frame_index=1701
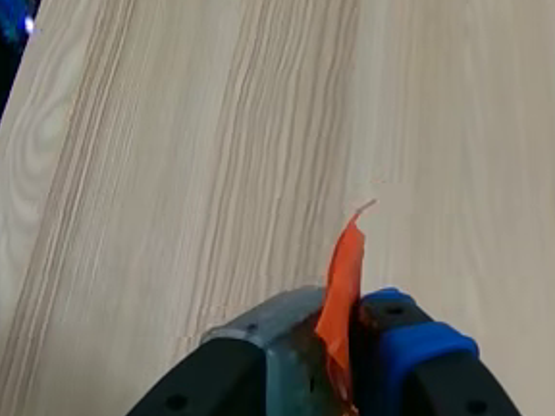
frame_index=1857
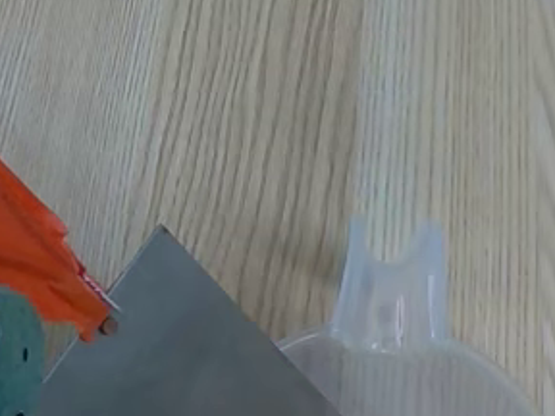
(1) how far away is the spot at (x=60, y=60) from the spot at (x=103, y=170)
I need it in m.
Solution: 0.053
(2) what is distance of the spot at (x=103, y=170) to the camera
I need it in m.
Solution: 0.307
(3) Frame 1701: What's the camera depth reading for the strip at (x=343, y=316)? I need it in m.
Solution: 0.121
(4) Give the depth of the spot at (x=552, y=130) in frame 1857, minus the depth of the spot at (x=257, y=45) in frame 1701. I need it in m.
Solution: -0.214
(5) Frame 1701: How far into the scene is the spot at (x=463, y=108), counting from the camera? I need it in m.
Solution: 0.507
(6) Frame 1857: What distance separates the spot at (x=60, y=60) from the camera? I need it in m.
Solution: 0.329
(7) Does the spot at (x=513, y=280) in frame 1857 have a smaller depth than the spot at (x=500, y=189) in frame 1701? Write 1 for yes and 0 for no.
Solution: 1
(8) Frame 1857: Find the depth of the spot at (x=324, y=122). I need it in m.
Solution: 0.317
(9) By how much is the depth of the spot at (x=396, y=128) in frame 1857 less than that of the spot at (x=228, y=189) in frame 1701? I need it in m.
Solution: 0.150
